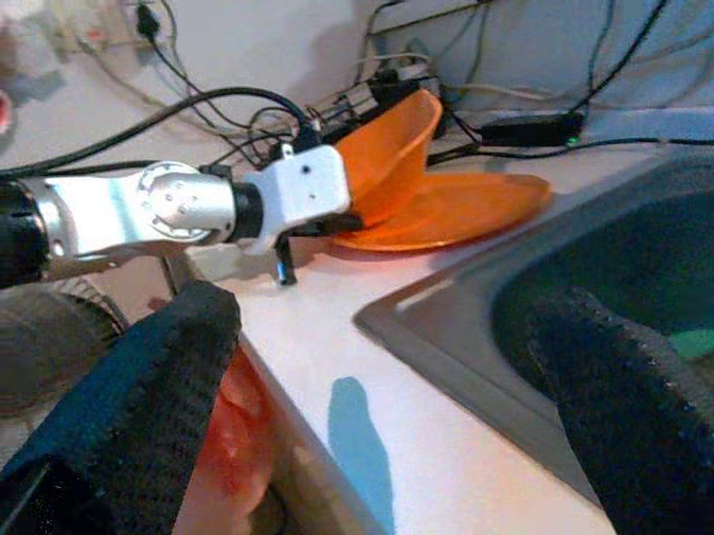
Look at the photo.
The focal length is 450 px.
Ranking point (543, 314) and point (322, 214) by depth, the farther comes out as point (322, 214).
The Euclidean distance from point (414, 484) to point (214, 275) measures 0.322 m.
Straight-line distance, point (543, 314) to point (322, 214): 0.233 m.
